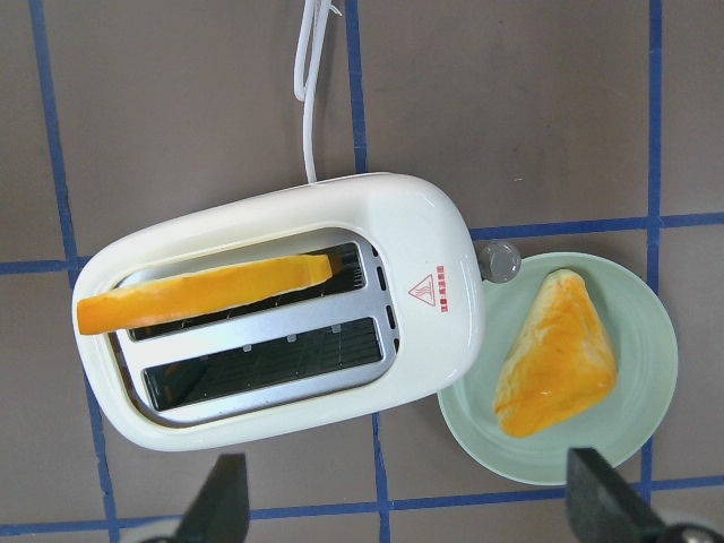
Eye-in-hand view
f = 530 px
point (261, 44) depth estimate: 40.9 centimeters
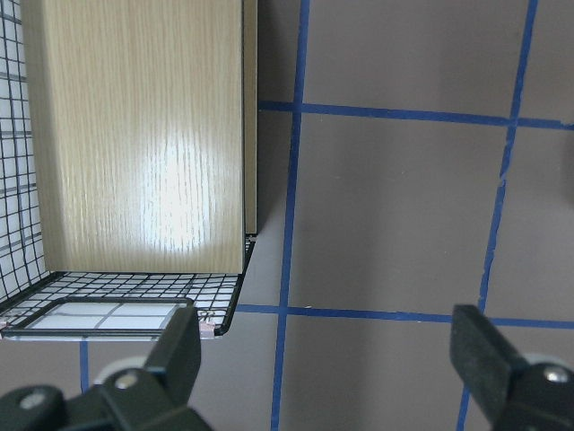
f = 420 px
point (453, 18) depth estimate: 45.6 centimeters
